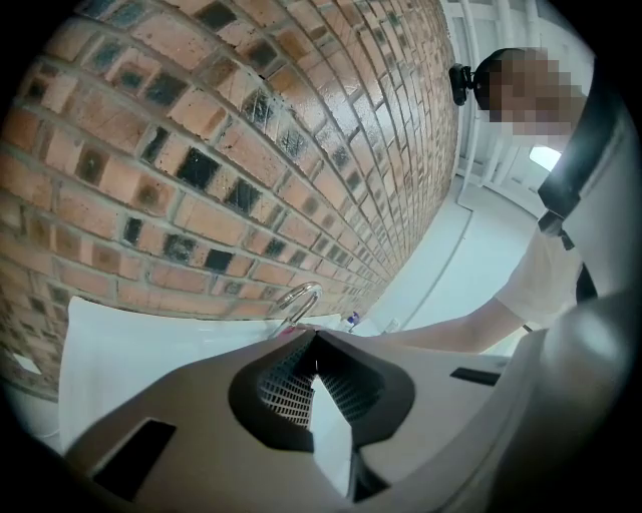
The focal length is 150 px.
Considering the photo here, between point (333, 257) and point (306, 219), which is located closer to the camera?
point (306, 219)

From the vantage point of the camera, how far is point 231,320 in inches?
13.54

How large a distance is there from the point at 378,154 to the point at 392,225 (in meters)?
0.412

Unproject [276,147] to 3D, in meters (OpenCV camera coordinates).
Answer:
(-0.069, -0.169, 0.203)

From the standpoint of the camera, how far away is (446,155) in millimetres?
767

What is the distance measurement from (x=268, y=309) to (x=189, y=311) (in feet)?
0.702

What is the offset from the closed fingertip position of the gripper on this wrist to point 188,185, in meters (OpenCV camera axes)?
(-0.187, -0.147, 0.045)

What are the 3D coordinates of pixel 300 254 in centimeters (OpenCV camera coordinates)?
(-5.0, 0.1, 38.1)

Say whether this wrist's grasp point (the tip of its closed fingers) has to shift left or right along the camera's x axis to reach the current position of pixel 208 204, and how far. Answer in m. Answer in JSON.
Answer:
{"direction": "left", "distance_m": 0.174}

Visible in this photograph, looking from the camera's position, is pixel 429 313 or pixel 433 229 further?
pixel 433 229

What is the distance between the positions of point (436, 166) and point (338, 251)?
0.883 meters

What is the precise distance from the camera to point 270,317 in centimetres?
44.9

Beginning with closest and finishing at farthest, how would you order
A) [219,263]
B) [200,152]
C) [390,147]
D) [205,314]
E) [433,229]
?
[200,152] < [219,263] < [205,314] < [390,147] < [433,229]

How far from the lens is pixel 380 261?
857 millimetres

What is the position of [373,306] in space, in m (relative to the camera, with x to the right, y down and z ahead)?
(0.591, 0.572, 1.565)

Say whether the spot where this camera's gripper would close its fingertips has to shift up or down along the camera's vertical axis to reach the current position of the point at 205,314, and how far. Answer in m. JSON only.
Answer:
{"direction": "down", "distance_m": 0.083}

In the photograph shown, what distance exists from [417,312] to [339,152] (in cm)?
164.1

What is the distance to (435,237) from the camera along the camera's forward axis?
1412mm

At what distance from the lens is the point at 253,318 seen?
398 mm

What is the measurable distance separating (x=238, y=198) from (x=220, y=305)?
243 mm

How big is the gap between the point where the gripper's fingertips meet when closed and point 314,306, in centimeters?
52.5

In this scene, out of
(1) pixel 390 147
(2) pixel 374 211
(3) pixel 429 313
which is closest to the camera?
(1) pixel 390 147

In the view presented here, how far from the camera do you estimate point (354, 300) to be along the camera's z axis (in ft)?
3.151

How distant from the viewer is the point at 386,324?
1.456 meters

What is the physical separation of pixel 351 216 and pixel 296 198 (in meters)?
0.202

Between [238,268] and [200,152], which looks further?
[238,268]

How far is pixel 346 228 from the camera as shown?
44.7cm
